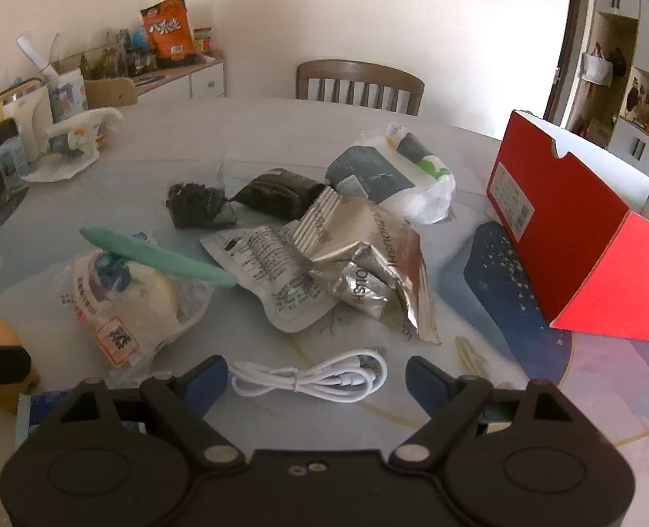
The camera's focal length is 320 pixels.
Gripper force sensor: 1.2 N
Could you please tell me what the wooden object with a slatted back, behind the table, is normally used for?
It is a chair, which is normally used for sitting on.
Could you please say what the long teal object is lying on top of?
The long teal object is lying on top of a clear plastic bag with something pale inside.
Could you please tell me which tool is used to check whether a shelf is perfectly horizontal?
A spirit level
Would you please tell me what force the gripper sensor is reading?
1.2 N
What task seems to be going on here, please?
Possibly picking up or tidying items on a table
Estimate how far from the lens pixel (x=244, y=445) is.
12.6 centimetres
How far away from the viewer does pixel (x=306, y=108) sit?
52.2 centimetres
